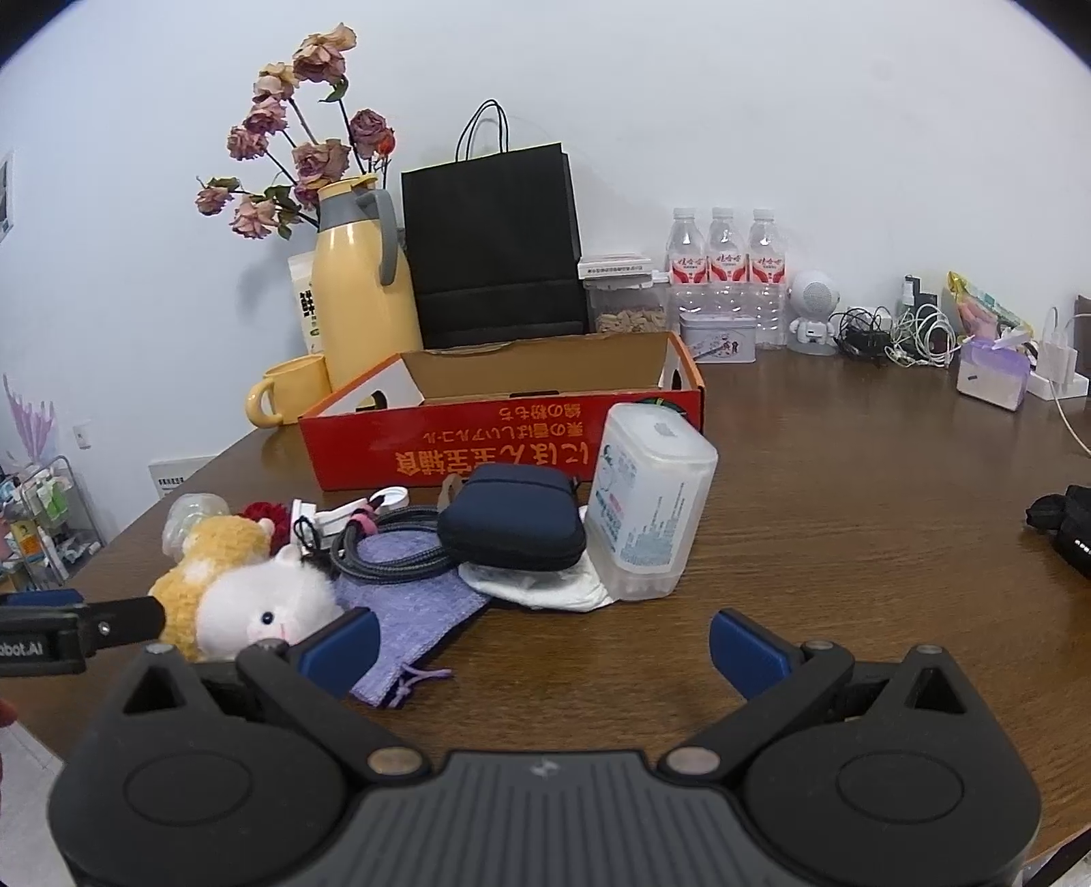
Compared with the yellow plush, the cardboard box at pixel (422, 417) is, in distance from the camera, farther.
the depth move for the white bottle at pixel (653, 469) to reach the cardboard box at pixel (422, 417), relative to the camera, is farther
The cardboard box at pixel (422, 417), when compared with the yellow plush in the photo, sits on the right.
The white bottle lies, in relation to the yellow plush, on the right side of it in the image.
